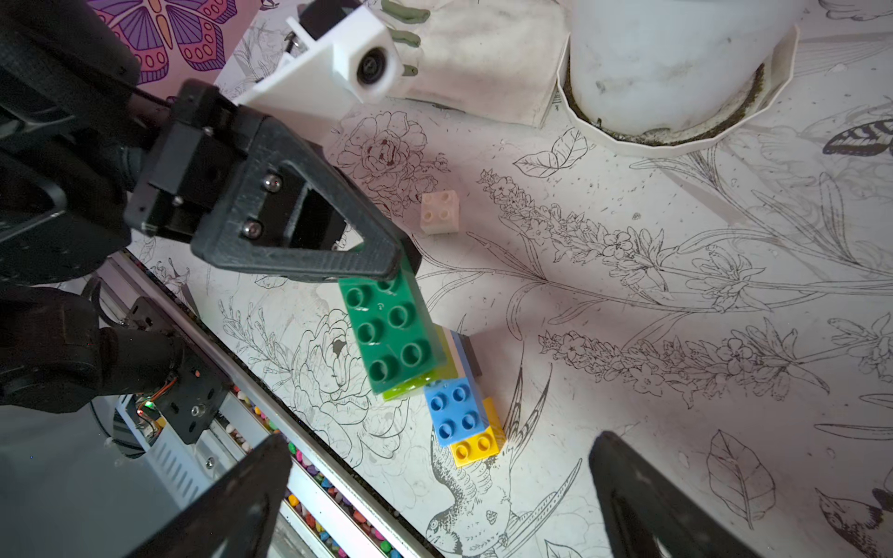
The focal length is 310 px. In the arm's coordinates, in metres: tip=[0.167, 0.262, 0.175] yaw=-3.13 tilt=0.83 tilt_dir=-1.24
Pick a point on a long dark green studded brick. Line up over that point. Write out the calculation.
Long dark green studded brick: pixel (395, 332)
Going straight down, the gripper lands at: (511, 410)
Offset right in the image ≈ -0.029 m
Offset up in the image ≈ 0.038 m
Image right, in the arm's axes = (cos(yaw), sin(yaw)) = (cos(-3.13), sin(-3.13)) = (-1.000, -0.012)
Image up, in the arm's axes = (-sin(yaw), cos(yaw)) = (0.012, -1.000)
Move = offset right * image right + offset up * image up = -0.029 * (-1.000, -0.012) + 0.038 * (0.012, -1.000) = (0.029, -0.038) m
Target = tip + move = (0.167, 0.262) + (0.029, -0.038) = (0.196, 0.224) m
Length of the move = sqrt(0.029^2 + (-0.038)^2) = 0.048 m
Lined up already (within 0.02 m)? 0.048 >= 0.02, so no
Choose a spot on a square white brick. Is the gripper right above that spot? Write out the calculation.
Square white brick: pixel (438, 202)
Going straight down, the gripper lands at: (511, 410)
Offset right in the image ≈ -0.052 m
Offset up in the image ≈ 0.167 m
Image right, in the arm's axes = (cos(yaw), sin(yaw)) = (cos(-3.13), sin(-3.13)) = (-1.000, -0.012)
Image up, in the arm's axes = (-sin(yaw), cos(yaw)) = (0.012, -1.000)
Move = offset right * image right + offset up * image up = -0.052 * (-1.000, -0.012) + 0.167 * (0.012, -1.000) = (0.054, -0.166) m
Target = tip + move = (0.167, 0.262) + (0.054, -0.166) = (0.221, 0.096) m
Length of the move = sqrt(0.054^2 + (-0.166)^2) = 0.175 m
Lined up (within 0.02 m)? 0.175 >= 0.02, so no
